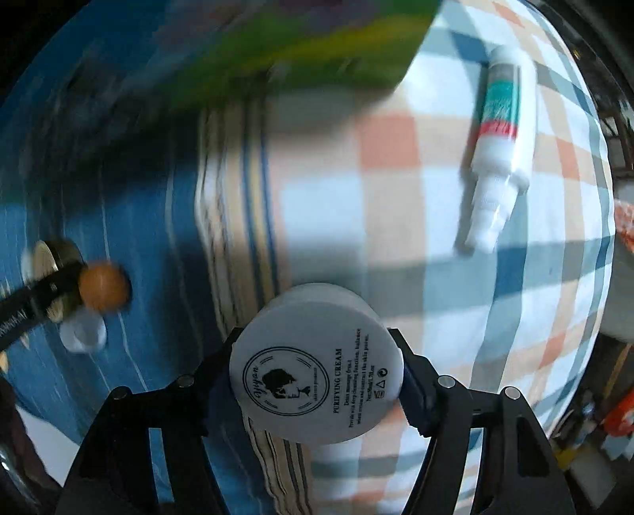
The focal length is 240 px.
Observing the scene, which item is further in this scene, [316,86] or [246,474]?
[246,474]

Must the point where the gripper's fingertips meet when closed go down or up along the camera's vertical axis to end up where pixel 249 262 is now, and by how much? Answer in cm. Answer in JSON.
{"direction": "up", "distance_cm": 4.0}

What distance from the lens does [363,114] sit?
106 mm

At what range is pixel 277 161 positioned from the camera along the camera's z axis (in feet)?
0.37

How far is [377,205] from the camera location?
4.54 inches

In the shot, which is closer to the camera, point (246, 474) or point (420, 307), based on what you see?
point (420, 307)

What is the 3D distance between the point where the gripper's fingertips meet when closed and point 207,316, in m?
0.06

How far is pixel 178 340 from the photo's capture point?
136 mm

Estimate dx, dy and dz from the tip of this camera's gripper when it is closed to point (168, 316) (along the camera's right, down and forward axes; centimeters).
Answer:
(-9.4, -0.7, 0.4)

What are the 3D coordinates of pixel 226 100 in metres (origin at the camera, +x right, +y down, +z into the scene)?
(-0.049, -0.094, 0.105)

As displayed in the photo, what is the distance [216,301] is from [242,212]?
0.05 m

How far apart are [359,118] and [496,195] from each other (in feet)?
0.26

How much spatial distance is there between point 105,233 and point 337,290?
0.16m

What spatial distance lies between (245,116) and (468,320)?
17.1 centimetres

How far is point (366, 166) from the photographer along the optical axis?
0.11 metres

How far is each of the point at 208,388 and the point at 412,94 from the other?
168 mm

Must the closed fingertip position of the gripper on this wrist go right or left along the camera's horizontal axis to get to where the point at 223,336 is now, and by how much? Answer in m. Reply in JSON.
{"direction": "left", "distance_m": 0.055}

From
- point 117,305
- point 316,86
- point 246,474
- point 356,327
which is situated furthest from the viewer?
point 246,474

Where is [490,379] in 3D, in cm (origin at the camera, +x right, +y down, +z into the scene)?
(12.8, 8.0, 13.0)

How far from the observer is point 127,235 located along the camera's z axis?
0.12 meters

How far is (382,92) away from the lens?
0.10m

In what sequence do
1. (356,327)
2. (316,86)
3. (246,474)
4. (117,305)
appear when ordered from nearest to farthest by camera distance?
(356,327), (316,86), (117,305), (246,474)

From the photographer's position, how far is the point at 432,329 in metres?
0.13

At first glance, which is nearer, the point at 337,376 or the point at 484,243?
the point at 337,376

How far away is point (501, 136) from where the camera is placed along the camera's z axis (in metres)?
0.08

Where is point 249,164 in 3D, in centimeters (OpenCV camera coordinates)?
(-3.3, -5.4, 11.4)

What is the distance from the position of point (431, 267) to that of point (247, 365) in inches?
3.97
